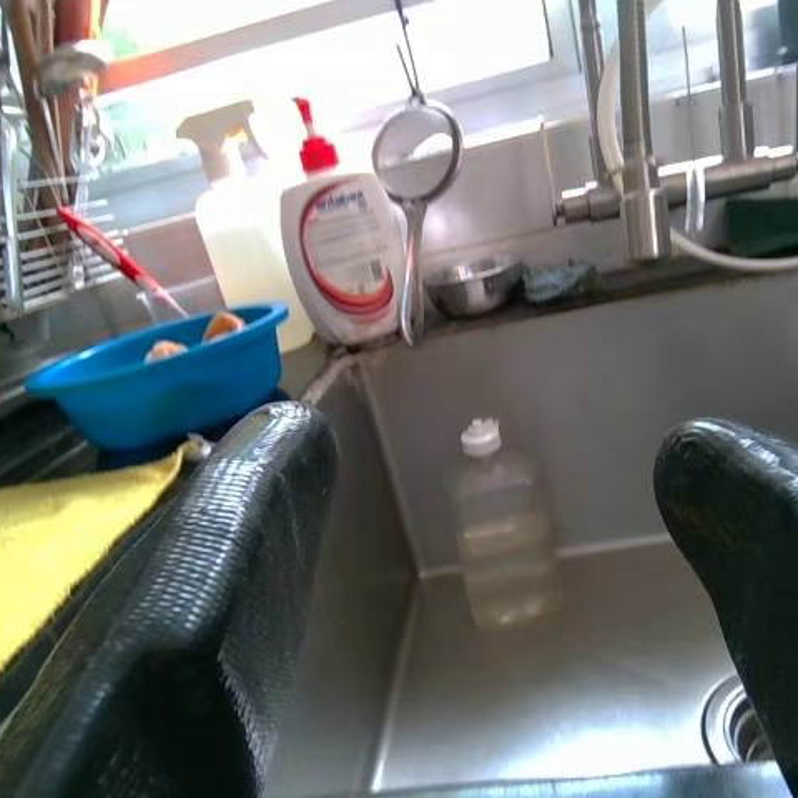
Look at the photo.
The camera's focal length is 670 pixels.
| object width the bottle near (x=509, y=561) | 7 centimeters |
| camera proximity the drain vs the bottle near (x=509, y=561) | the drain |
